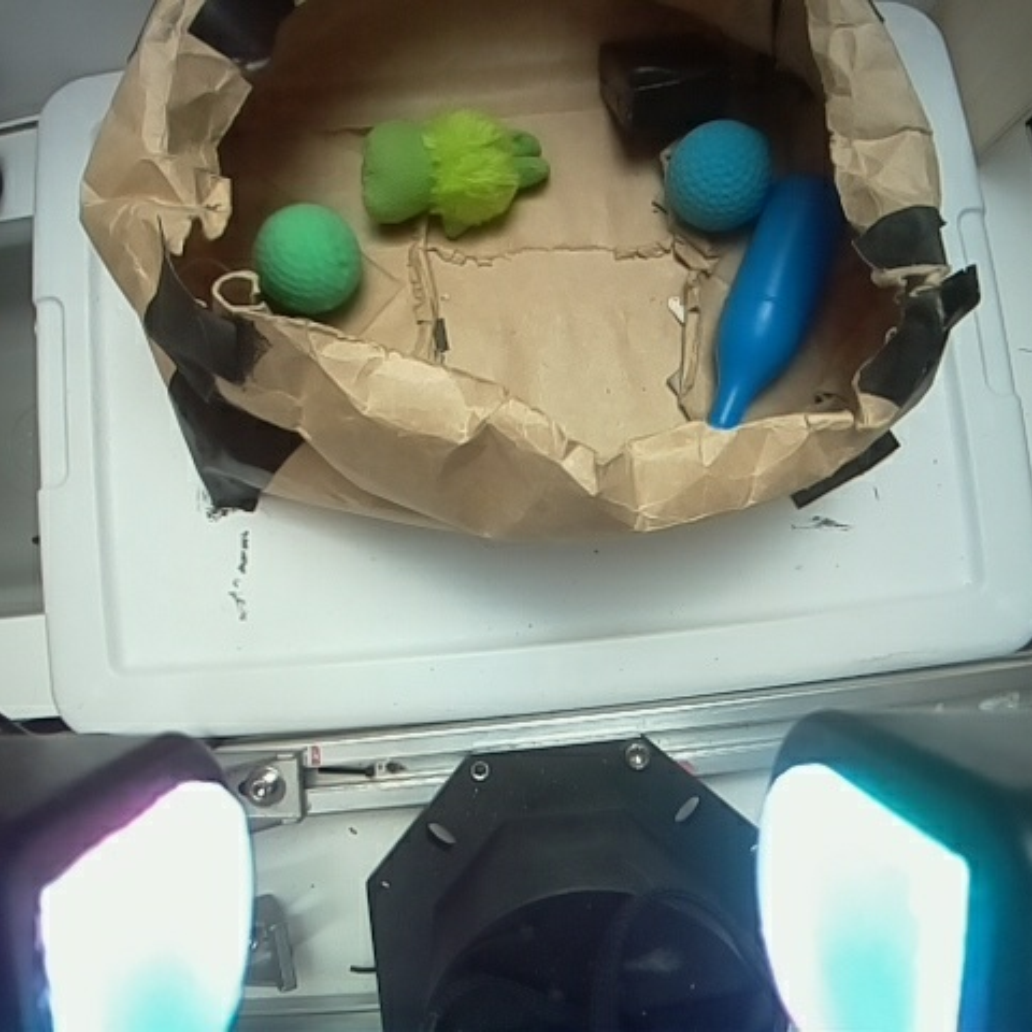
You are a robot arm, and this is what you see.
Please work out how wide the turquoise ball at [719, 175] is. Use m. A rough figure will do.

It measures about 0.04 metres.

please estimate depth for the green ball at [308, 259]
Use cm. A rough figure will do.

Approximately 27 centimetres.

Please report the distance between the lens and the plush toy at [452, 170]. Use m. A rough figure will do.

Somewhere near 0.27 metres.

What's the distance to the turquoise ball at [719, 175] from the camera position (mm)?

It's about 265 millimetres away.

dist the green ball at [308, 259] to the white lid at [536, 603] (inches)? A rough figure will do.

Straight line: 6 inches.

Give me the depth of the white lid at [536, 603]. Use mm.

The depth is 280 millimetres.

